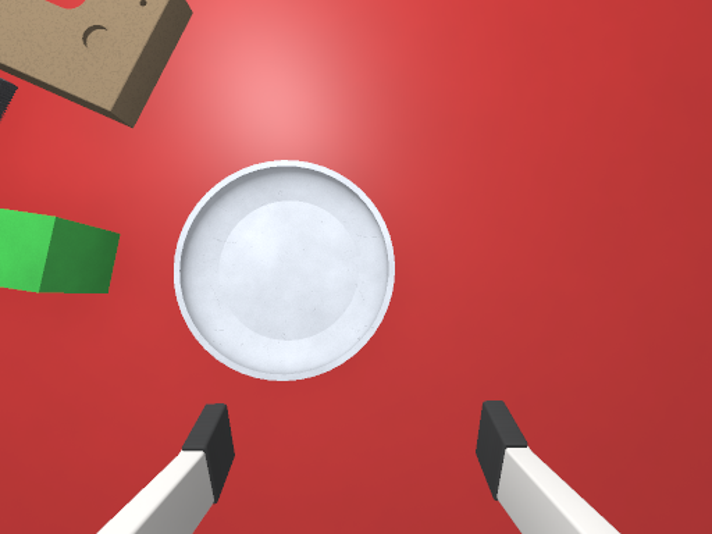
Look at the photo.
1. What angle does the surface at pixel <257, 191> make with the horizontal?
26 degrees
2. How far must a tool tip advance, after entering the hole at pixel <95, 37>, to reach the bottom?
4 mm
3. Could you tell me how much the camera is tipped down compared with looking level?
85 degrees
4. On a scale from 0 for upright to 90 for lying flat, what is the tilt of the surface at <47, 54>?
90 degrees
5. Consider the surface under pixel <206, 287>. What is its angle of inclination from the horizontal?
23 degrees
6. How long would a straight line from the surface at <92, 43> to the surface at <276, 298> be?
214 mm
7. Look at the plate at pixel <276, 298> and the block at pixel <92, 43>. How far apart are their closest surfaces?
83 mm
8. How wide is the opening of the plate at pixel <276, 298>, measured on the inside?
136 mm
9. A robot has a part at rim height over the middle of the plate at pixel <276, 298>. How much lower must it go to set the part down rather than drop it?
16 mm
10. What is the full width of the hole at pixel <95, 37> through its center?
18 mm
